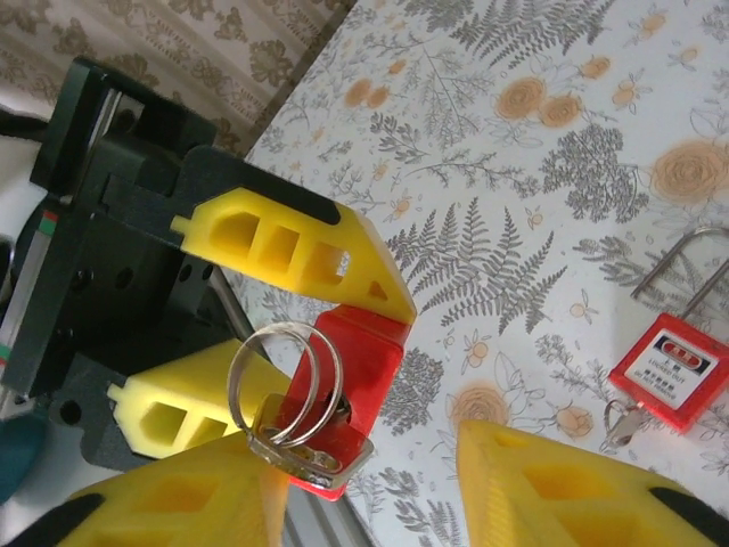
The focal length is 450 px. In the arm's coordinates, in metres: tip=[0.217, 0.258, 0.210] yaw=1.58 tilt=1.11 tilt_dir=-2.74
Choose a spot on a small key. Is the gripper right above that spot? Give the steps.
Small key: pixel (621, 422)
Where the gripper would land: (602, 494)
Error right in the picture: about 0.019 m
Error up in the picture: about 0.032 m
Picture right, in the arm's axes = (cos(yaw), sin(yaw)) = (cos(1.58), sin(1.58)) = (-0.009, 1.000)
Picture up, in the arm's axes = (-sin(yaw), cos(yaw)) = (-1.000, -0.009)
Move = error right * picture right + error up * picture up = 0.019 * (-0.009, 1.000) + 0.032 * (-1.000, -0.009) = (-0.032, 0.019) m
Goal = tip + move = (0.217, 0.258) + (-0.032, 0.019) = (0.185, 0.277) m
Length of the move = sqrt((-0.032)^2 + 0.019^2) = 0.037 m
Lined up (within 0.02 m)? 0.037 >= 0.02, so no
